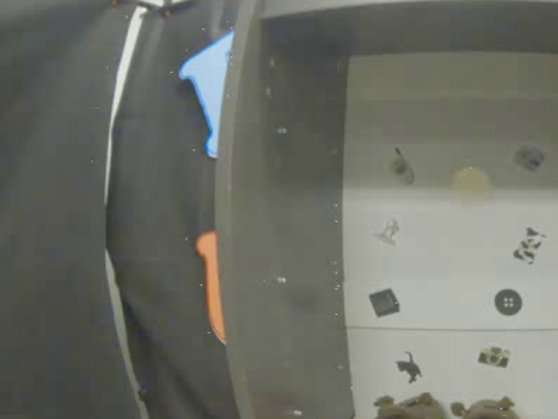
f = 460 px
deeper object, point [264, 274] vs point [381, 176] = point [381, 176]
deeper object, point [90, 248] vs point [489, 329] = point [90, 248]
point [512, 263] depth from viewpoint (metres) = 0.561
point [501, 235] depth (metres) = 0.572
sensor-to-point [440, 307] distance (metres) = 0.599
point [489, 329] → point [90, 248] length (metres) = 0.977
